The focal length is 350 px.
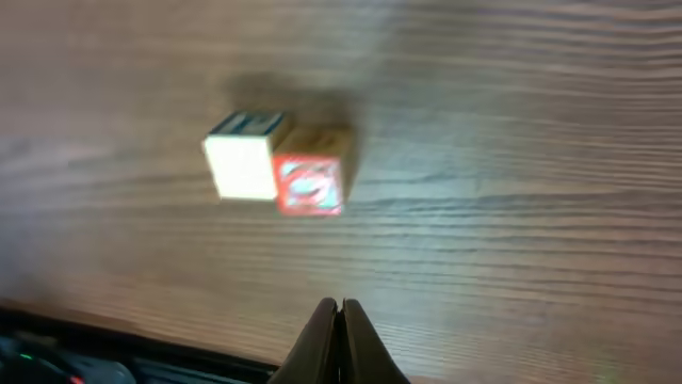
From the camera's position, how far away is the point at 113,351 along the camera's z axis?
1.044 feet

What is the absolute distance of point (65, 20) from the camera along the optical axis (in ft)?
0.545

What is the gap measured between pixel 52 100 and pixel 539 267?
0.286m

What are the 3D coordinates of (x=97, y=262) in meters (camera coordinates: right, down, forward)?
(-0.194, 0.058, 0.276)

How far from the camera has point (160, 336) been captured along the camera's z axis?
0.319m

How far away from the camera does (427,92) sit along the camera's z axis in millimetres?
148

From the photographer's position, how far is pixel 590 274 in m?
0.179

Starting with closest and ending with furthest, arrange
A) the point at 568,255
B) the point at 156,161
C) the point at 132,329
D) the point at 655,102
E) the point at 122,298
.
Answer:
the point at 655,102 → the point at 568,255 → the point at 156,161 → the point at 122,298 → the point at 132,329

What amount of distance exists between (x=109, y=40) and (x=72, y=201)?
132mm

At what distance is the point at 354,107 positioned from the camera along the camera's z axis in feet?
0.519

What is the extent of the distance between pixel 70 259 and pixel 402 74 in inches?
11.87

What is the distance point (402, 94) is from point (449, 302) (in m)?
0.133

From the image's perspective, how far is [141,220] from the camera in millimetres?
235

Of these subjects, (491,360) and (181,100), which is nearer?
(181,100)

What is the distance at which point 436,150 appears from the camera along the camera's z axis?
16.1 centimetres

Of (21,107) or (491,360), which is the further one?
(491,360)

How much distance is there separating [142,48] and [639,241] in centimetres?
25.6

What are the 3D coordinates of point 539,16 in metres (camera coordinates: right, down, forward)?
(0.073, -0.063, 0.124)

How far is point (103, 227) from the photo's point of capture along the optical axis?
0.816ft

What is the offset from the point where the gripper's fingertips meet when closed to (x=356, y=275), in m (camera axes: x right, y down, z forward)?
(0.012, 0.019, 0.123)

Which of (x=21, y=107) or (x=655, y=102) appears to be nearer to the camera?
(x=655, y=102)

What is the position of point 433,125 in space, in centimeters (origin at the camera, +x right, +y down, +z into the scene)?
(4.3, -2.9, 15.5)

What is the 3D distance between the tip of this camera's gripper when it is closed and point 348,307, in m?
0.013

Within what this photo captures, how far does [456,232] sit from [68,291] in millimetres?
341

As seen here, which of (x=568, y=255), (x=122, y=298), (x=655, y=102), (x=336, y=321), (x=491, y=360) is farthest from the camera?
(x=122, y=298)

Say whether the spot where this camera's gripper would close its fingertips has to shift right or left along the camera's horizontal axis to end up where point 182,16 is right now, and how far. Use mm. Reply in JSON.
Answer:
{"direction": "left", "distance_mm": 69}

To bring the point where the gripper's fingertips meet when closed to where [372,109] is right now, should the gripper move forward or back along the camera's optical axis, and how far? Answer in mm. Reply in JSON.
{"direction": "forward", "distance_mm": 62}
